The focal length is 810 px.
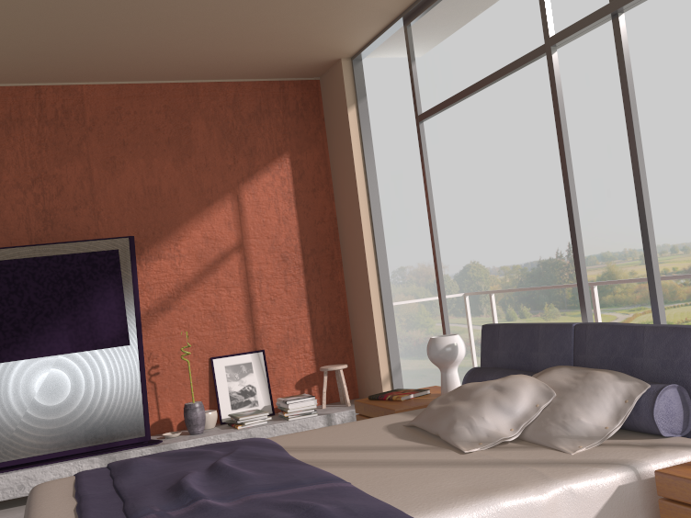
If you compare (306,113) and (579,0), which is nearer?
(306,113)

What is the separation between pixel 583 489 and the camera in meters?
2.51

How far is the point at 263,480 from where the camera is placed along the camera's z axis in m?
2.91

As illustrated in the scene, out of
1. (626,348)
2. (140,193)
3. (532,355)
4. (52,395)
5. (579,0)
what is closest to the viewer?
(626,348)

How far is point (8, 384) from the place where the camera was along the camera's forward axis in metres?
5.85

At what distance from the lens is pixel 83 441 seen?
235 inches

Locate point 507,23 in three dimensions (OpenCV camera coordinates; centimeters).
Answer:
(462, -671, 2307)

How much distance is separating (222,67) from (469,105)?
1764 cm

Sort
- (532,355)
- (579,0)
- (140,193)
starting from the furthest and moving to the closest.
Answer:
(579,0), (140,193), (532,355)

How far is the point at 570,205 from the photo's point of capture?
424 centimetres

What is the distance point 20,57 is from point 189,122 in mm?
1473

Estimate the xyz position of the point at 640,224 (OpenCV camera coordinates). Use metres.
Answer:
(1.39, -0.16, 3.80)

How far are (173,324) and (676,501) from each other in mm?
4929

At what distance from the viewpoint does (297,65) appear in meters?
6.86

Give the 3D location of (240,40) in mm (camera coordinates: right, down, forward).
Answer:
(-774, -1610, 6038)

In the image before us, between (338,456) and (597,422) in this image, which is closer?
(597,422)

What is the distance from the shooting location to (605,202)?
22217mm

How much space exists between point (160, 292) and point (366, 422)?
10.4 feet

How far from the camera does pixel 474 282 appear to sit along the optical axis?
2343cm

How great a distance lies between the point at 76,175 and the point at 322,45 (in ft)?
7.26

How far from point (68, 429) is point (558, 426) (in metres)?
4.09

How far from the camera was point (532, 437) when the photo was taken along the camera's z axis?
307 cm

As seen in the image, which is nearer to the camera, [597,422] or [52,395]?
[597,422]
